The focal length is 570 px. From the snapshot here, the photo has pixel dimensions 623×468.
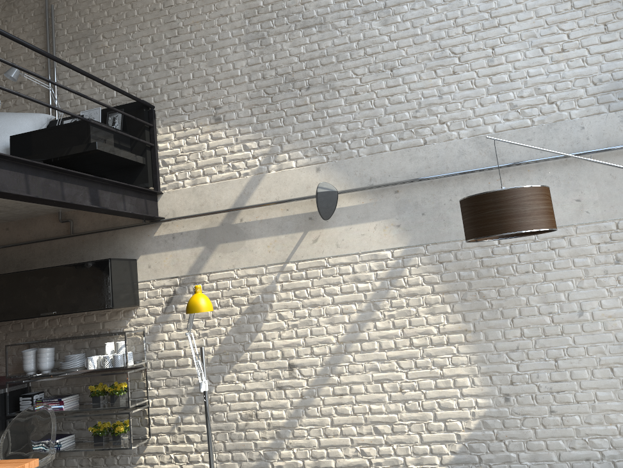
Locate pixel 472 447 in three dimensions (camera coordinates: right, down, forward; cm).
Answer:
(118, 156, 427)

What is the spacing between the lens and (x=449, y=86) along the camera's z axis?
4474 millimetres

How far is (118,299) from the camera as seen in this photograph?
4874 millimetres

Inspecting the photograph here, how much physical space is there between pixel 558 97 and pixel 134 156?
3.53 metres

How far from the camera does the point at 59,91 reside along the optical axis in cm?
559

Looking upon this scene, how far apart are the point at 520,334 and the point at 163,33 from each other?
4107 millimetres

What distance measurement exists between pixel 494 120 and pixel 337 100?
129 cm

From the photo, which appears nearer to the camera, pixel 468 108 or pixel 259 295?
pixel 468 108

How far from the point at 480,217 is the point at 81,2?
457cm

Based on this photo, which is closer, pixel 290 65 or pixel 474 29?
pixel 474 29

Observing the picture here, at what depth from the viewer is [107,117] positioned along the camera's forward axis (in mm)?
5247

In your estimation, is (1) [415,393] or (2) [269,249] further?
(2) [269,249]

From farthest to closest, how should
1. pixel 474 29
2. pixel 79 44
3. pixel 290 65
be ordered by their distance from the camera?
pixel 79 44
pixel 290 65
pixel 474 29

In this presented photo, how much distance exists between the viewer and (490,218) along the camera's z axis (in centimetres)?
339

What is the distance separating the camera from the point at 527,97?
14.1 ft

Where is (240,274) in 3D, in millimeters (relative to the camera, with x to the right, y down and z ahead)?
(-608, 340, 4892)

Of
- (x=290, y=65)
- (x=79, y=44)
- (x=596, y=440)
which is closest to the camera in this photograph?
(x=596, y=440)

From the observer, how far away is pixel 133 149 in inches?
203

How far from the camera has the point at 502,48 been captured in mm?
4368

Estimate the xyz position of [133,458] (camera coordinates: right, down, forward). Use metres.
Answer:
(-1.54, 1.94, 5.07)

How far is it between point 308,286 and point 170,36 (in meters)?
2.69

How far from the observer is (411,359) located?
4438 mm

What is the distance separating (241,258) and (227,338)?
68 cm
